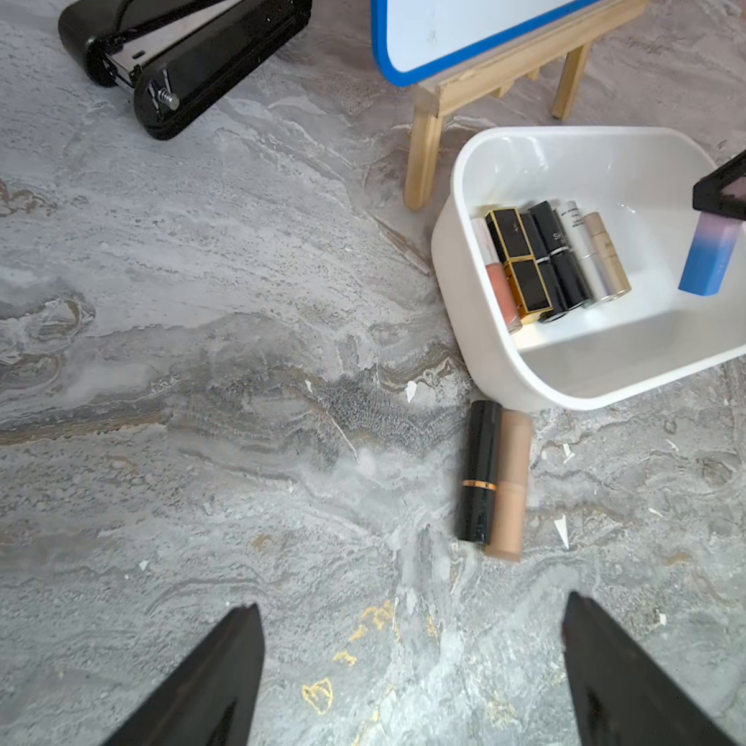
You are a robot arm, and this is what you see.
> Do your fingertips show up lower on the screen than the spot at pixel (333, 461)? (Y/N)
Y.
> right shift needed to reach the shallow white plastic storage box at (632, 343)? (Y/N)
Y.
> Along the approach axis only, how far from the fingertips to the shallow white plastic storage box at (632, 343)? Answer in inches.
9.4
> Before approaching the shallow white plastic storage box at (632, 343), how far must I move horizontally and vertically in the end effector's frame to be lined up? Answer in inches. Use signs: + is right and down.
6.7, 1.3
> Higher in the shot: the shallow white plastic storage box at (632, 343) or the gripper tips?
The shallow white plastic storage box at (632, 343).
